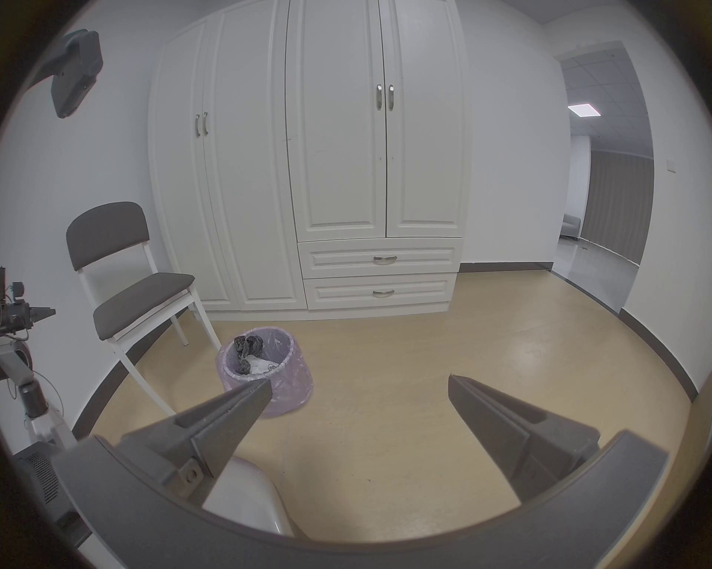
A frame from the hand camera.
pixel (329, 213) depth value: 31.2 inches
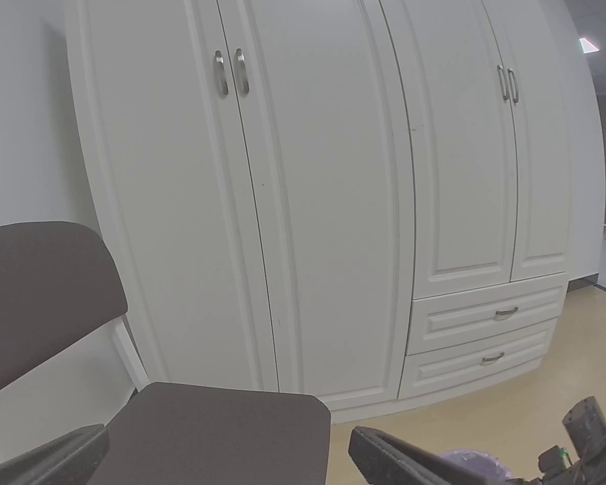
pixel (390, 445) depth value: 2.8 inches
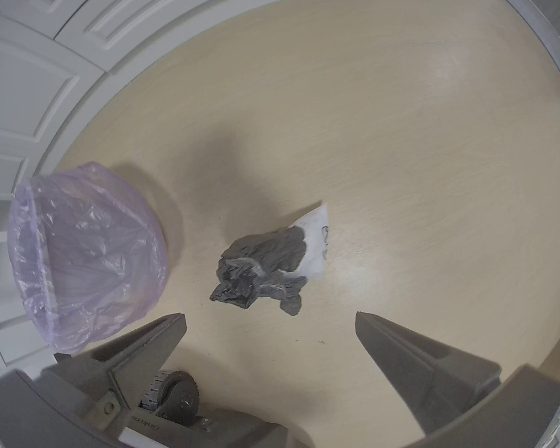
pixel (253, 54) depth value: 12.0 inches
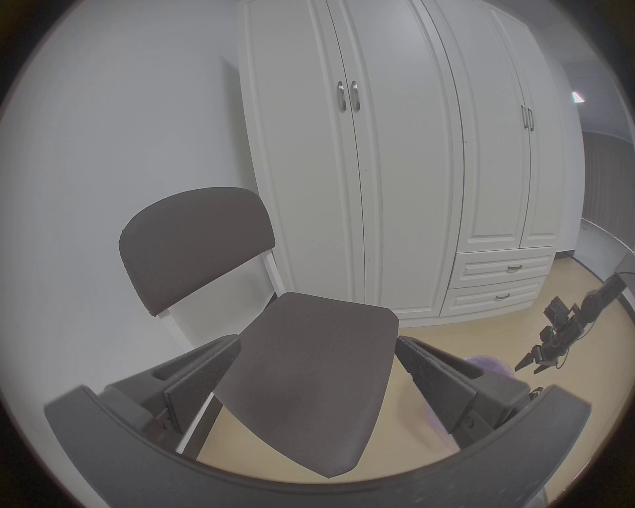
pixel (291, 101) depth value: 18.8 inches
